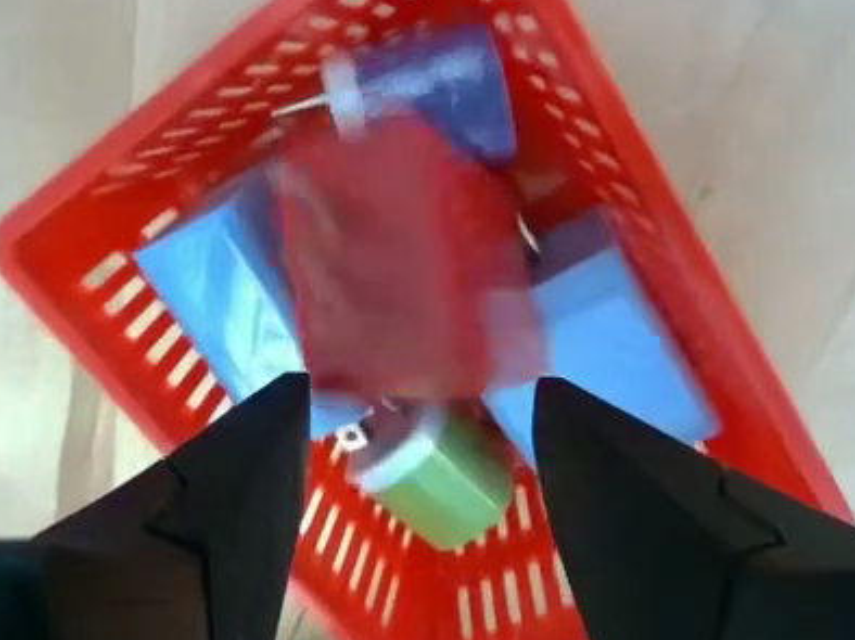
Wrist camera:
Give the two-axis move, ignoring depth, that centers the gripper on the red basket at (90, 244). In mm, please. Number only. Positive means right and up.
(-65, 13)

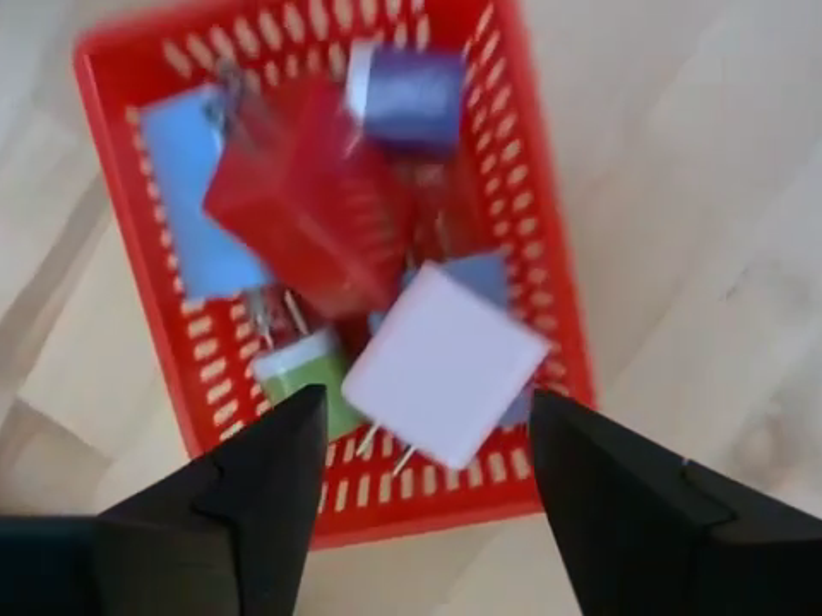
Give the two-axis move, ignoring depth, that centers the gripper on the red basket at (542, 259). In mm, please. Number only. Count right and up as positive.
(34, 19)

